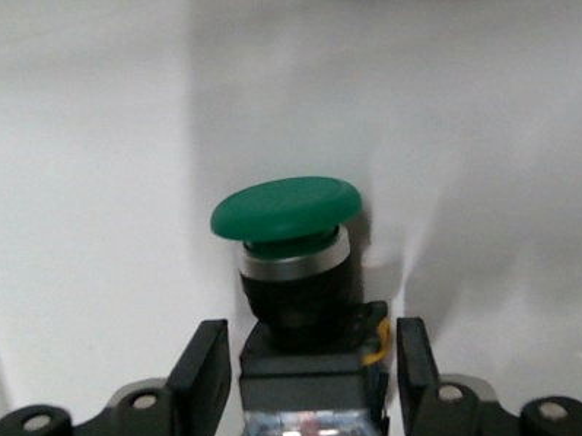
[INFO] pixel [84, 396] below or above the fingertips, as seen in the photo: below
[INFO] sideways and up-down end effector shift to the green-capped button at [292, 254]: 0.3 centimetres left and 3.4 centimetres up
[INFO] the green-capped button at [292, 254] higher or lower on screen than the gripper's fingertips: higher
